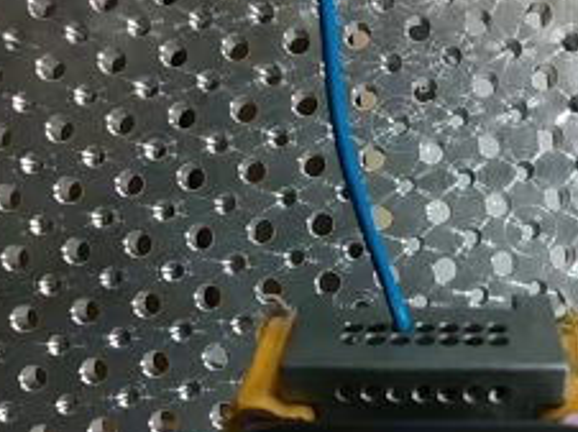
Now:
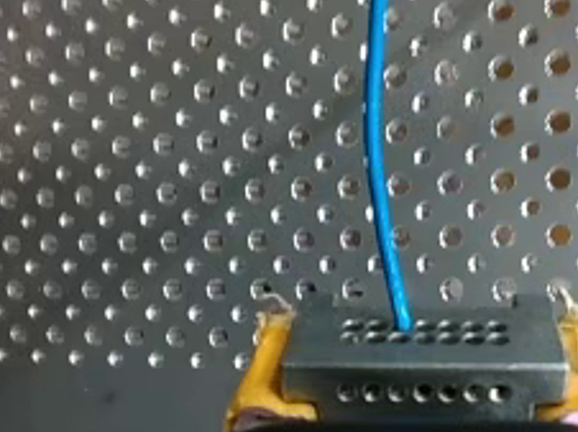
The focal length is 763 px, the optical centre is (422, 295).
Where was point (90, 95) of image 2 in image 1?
out of view
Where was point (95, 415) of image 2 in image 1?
out of view
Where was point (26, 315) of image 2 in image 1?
out of view
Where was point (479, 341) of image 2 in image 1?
on the gripper
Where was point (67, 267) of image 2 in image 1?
out of view
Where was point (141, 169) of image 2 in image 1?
out of view
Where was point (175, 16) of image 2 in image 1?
out of view
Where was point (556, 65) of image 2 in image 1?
out of view
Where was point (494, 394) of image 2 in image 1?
moved
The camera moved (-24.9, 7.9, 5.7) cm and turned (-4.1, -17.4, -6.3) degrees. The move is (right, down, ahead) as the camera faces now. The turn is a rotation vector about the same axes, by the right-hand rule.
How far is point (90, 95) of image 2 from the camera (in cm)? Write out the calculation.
Same point in image 1: out of view, so can't triangulate
Estimated depth ≈ 32.1 cm
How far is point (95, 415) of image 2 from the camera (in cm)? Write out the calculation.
Same point in image 1: out of view, so can't triangulate
Estimated depth ≈ 33.7 cm
